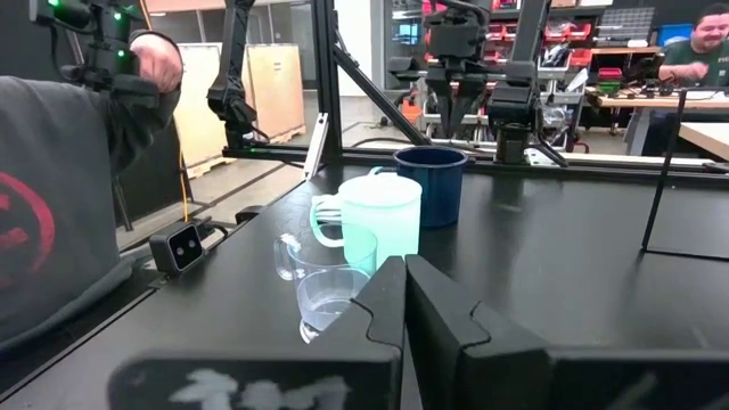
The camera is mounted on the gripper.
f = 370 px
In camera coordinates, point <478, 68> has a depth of 46 centimeters.
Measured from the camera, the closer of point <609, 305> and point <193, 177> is point <609, 305>.
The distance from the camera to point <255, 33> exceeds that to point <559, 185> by 363 centimeters.
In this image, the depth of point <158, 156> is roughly 255 centimeters.
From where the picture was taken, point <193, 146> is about 294 centimeters away.
